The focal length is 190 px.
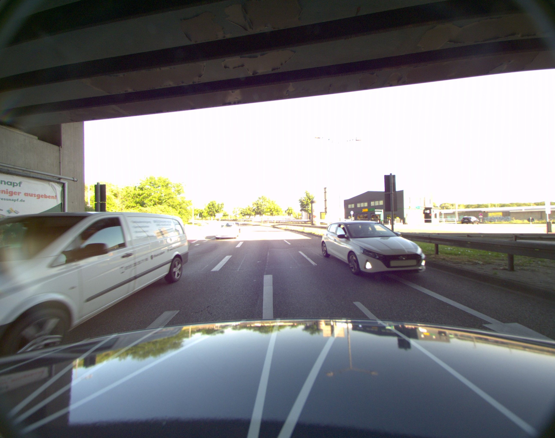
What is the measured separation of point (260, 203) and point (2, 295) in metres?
57.7

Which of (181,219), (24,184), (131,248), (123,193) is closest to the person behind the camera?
(131,248)

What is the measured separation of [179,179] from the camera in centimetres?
5962

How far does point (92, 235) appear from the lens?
3250mm

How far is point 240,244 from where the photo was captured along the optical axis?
14.1m

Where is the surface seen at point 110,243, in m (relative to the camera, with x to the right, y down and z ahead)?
(-2.95, 0.38, 3.41)

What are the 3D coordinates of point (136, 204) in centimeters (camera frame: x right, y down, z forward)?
(-3910, -469, 5371)

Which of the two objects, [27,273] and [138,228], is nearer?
[27,273]

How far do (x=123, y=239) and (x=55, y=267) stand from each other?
1179 millimetres

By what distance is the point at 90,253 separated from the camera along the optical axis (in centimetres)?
321

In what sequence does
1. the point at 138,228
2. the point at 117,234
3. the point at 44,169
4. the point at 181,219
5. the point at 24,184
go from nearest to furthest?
the point at 117,234 < the point at 138,228 < the point at 24,184 < the point at 44,169 < the point at 181,219

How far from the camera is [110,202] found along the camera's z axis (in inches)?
1709

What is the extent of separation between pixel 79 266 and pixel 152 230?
1994 millimetres

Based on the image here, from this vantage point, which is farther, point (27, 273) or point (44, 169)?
point (44, 169)

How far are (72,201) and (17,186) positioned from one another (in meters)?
1.80

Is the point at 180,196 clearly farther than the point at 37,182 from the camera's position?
Yes

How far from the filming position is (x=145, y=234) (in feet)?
14.0

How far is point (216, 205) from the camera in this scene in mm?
54580

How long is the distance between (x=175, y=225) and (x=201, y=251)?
6734 mm

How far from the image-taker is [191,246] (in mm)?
14422

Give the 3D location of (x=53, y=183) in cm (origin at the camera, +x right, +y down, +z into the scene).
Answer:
(-832, -138, 721)

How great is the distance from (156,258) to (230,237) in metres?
13.7

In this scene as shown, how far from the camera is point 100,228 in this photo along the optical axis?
10.6 ft
